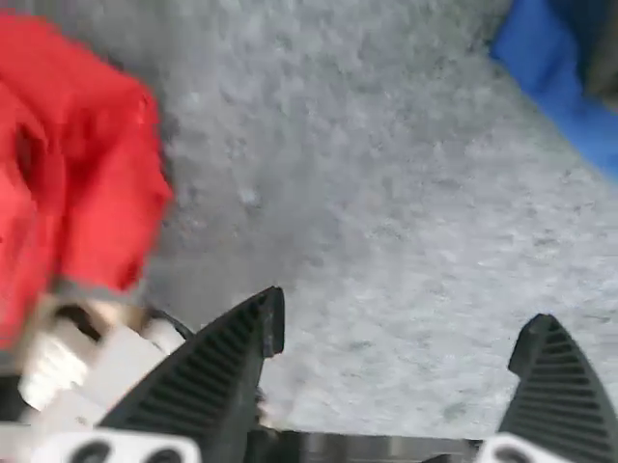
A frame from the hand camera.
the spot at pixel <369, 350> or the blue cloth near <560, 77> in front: blue cloth near <560, 77>
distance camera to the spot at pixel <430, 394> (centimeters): 26.0
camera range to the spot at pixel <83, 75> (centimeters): 17.5
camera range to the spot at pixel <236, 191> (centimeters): 20.9
